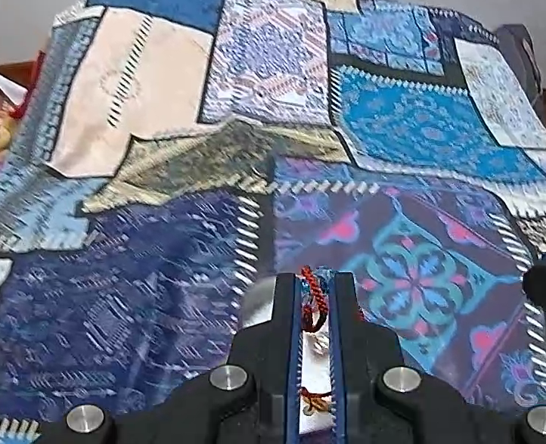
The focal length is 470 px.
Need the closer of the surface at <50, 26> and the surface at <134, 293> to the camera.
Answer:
The surface at <134, 293> is closer.
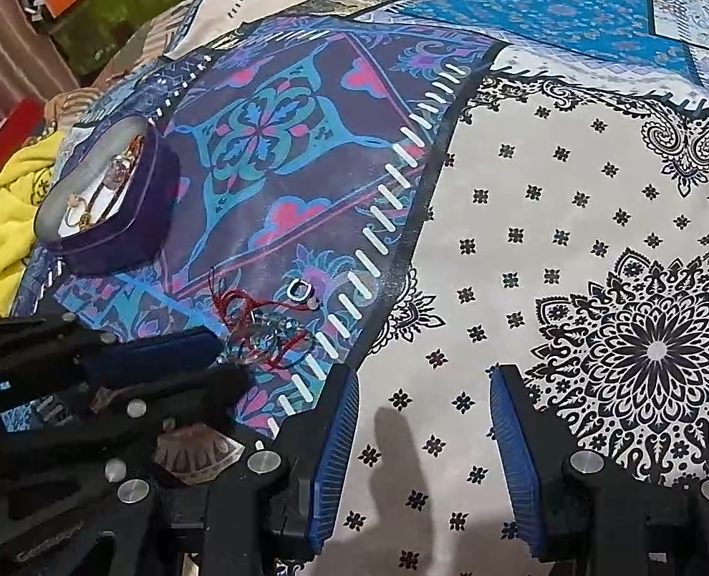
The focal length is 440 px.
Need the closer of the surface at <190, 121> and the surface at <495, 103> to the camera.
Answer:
The surface at <495, 103> is closer.
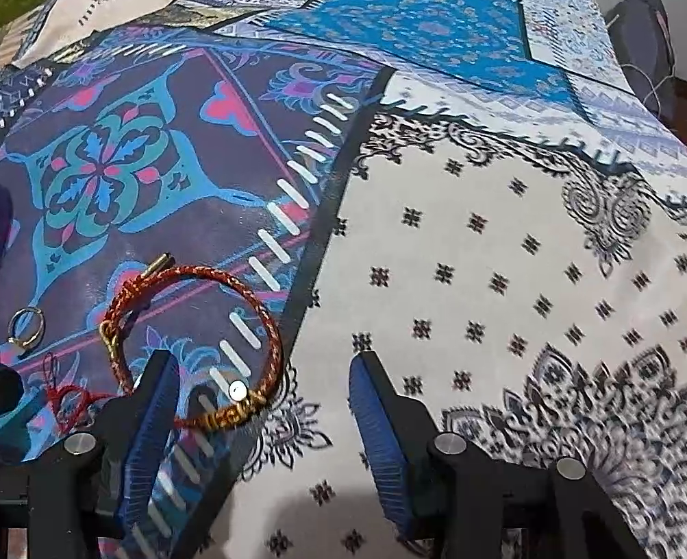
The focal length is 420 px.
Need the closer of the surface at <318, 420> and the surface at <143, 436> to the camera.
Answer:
The surface at <143, 436> is closer.
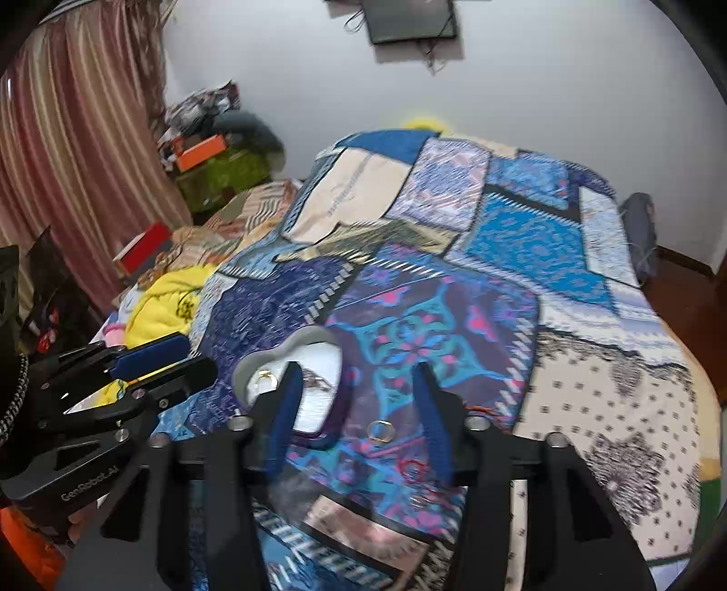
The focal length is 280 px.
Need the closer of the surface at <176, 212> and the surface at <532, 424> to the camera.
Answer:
The surface at <532, 424> is closer.
